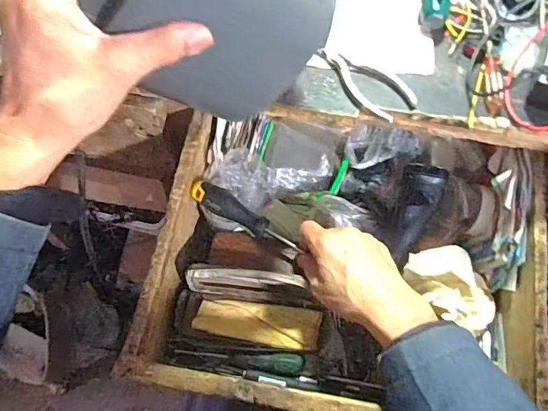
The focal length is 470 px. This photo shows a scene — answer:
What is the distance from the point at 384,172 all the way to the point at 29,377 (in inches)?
36.27

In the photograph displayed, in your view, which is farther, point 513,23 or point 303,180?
point 303,180

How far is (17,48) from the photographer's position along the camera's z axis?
27.1 cm

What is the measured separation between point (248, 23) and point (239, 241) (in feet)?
0.914

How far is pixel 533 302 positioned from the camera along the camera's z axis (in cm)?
45.5

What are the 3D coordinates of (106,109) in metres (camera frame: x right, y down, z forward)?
(-0.103, -0.059, 0.296)

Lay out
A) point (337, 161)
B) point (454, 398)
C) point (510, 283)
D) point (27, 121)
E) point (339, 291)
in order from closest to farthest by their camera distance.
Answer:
point (27, 121)
point (454, 398)
point (339, 291)
point (510, 283)
point (337, 161)

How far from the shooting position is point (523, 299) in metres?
0.470

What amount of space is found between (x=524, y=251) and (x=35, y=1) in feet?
1.527

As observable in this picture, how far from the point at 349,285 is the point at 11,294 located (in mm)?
273

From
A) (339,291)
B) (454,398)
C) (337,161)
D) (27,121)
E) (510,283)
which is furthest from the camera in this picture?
(337,161)

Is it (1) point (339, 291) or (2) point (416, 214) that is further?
(2) point (416, 214)

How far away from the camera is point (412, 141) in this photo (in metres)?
0.599

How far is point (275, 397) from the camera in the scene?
0.426 meters

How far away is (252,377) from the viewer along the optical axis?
518 millimetres

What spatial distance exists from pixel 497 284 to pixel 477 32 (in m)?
0.267

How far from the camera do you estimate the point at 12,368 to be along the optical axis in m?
1.041

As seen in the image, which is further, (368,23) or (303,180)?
(303,180)

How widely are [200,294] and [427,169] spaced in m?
0.302

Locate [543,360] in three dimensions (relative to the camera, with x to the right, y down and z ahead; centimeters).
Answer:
(24.7, 14.2, 42.7)

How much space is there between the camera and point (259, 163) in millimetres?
574

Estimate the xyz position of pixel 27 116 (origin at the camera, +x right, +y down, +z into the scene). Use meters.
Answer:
(-0.145, -0.053, 0.283)

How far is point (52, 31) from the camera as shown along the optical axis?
268 mm
